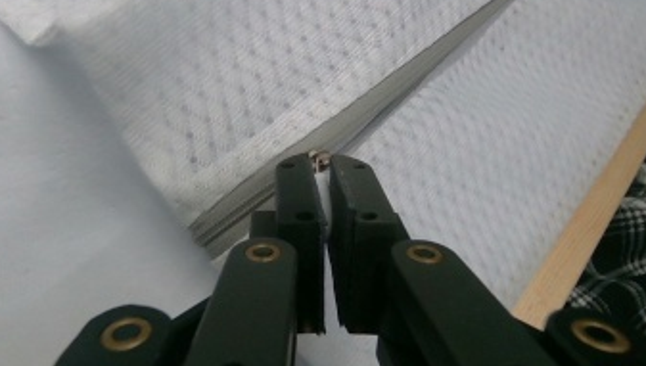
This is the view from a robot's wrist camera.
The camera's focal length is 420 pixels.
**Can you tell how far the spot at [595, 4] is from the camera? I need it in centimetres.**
23.9 cm

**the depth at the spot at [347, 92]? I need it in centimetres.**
16.2 cm

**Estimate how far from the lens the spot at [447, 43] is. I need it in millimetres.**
193 mm

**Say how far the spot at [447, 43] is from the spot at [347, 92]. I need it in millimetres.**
62 mm

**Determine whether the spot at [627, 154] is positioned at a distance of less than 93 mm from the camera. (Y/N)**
N

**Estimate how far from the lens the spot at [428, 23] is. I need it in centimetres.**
18.9 cm

